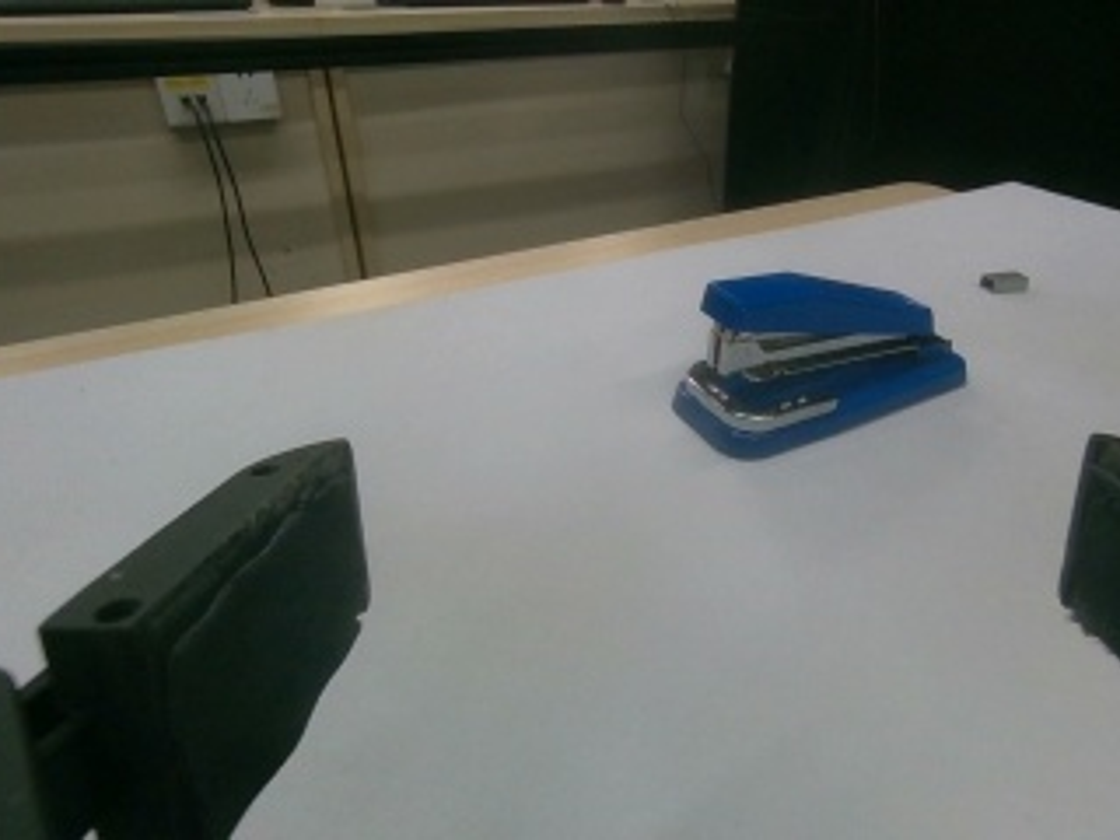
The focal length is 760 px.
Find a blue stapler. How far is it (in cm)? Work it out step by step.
Pixel: (831, 355)
Edge pixels: (676, 390), (922, 308)
Size in pixels = sqrt((922 - 676)**2 + (390 - 308)**2) = 259 px
Physical size ~ 11.4 cm
Depth = focal length * physical size / size in pixels = 760 * 11.4 / 259 = 33.5 cm
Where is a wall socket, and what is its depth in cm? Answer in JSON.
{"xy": [243, 99], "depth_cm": 124.3}
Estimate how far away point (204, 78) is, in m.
1.203
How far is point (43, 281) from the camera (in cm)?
118.6
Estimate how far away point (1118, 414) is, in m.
0.328
